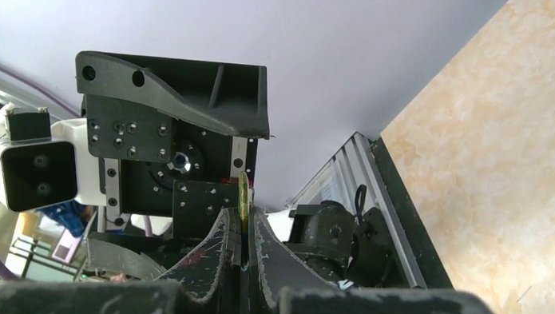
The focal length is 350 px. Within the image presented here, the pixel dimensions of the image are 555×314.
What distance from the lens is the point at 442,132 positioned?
51.7cm

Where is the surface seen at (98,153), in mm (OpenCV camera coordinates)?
(-106, -2, 198)

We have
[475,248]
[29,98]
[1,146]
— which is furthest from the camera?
[29,98]

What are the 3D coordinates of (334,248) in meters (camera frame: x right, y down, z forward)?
(0.066, 0.109, 0.411)

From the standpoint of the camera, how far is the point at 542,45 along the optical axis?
1.450 feet

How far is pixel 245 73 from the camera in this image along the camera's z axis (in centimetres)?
18.4

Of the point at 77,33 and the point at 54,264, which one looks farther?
the point at 54,264

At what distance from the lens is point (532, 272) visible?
33.4 centimetres

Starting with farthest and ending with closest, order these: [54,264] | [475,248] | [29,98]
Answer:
1. [54,264]
2. [29,98]
3. [475,248]

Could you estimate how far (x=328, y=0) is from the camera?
1.884ft

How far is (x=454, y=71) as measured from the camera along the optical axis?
55.5cm

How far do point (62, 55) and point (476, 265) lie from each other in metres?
0.722

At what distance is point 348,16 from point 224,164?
1.530ft

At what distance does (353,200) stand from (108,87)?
20.05 inches

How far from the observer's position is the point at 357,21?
0.595 meters

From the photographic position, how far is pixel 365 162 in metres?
0.648

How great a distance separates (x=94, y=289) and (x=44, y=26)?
71.9 centimetres

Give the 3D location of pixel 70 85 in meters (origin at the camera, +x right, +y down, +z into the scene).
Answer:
(-0.405, -0.139, 0.649)

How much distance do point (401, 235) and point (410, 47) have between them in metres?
0.333

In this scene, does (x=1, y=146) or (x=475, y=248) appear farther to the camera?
(x=475, y=248)

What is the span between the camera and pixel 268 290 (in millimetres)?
66

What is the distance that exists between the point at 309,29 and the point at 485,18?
0.948 ft

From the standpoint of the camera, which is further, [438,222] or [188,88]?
[438,222]
